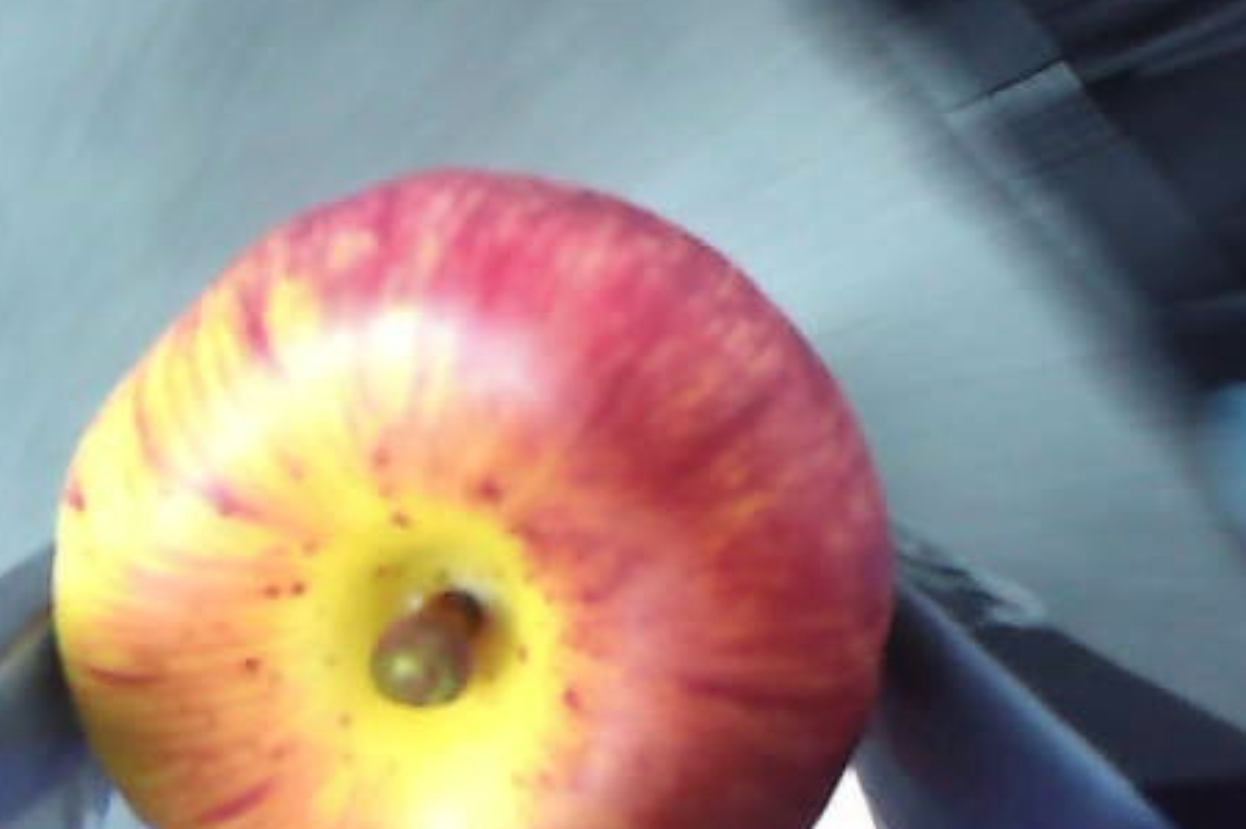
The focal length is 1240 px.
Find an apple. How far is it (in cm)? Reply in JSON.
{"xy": [468, 556], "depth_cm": 8.8}
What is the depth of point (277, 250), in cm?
9.6
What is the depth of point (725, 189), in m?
0.307
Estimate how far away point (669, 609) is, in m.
0.086
